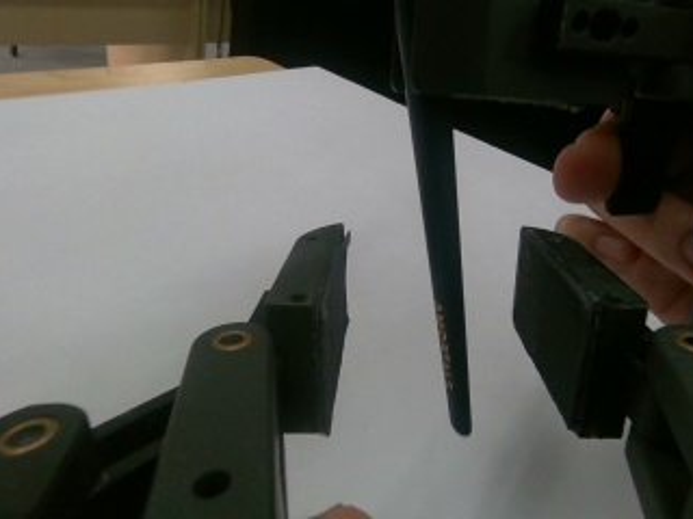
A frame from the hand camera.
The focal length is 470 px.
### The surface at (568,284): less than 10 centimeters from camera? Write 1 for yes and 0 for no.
1

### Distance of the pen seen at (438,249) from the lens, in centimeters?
From the look of it, the pen seen at (438,249) is 9.8 centimeters from the camera.

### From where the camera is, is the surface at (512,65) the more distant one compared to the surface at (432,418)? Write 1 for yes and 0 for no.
0

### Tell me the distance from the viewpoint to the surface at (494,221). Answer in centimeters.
Seen from the camera, the surface at (494,221) lies at a depth of 36.3 centimeters.

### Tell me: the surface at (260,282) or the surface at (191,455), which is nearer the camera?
Comparing the surface at (260,282) with the surface at (191,455), the nearer to the camera is the surface at (191,455).

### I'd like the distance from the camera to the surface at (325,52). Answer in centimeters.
The surface at (325,52) sits 121.6 centimeters from the camera.

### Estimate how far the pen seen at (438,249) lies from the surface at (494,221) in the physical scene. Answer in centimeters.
distance from the surface at (494,221) to the pen seen at (438,249) is roughly 28.4 centimeters

